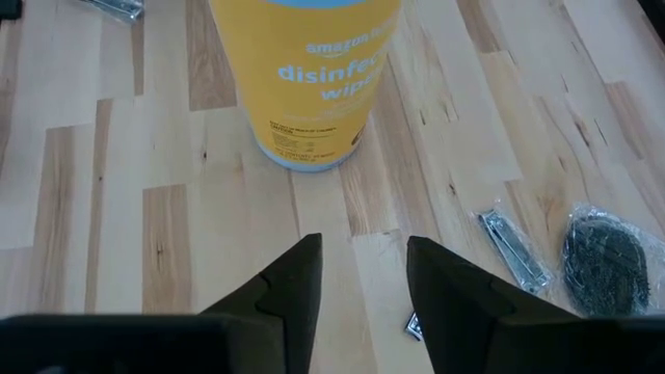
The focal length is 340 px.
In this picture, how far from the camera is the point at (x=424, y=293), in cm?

8.9 cm.

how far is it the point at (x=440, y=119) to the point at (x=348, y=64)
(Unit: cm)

19.0 cm.

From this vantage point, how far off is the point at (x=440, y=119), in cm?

34.1 cm.

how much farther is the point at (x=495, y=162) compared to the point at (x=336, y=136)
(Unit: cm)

7.3 cm.

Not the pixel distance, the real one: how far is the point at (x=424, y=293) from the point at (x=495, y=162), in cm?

27.9 cm.

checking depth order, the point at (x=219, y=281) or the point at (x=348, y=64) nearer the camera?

The point at (x=348, y=64).

